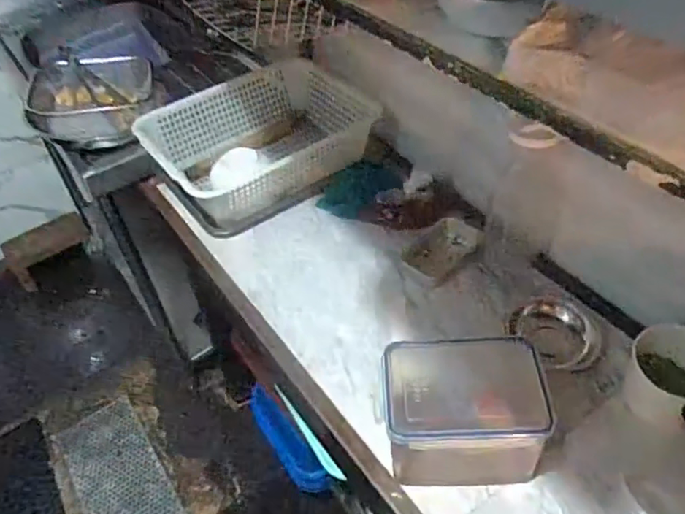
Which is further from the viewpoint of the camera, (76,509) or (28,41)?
(28,41)

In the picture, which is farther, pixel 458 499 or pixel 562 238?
pixel 562 238

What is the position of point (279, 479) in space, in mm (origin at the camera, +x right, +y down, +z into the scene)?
(-160, 562, 1479)

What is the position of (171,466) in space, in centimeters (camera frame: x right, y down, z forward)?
(-46.6, 56.9, 159.1)

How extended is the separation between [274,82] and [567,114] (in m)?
0.90

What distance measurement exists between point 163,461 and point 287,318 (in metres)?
0.94

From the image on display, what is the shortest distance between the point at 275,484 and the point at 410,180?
88.3 centimetres

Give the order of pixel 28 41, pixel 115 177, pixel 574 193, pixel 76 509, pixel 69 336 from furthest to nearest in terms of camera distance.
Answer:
pixel 69 336 > pixel 28 41 > pixel 76 509 > pixel 115 177 > pixel 574 193

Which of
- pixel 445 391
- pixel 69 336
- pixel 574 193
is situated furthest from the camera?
pixel 69 336

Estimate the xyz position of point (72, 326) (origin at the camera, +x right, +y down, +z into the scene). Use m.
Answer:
(-0.978, 0.253, 2.120)

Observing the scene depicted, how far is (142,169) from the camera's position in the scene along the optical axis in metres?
1.18

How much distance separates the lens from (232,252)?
99.2cm

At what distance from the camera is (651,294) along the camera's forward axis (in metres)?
0.80

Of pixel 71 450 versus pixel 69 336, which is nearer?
pixel 71 450

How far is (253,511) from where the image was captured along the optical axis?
1457 mm

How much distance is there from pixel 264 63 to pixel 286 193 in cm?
33.0

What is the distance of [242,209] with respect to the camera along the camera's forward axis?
1.02 meters

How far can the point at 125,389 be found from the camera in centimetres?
169.4

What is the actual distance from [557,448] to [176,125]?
35.16 inches

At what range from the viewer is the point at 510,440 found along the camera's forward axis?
0.61 metres

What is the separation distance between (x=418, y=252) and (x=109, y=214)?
67.1 centimetres

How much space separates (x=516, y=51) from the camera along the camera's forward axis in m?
0.43

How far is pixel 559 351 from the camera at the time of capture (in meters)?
0.79
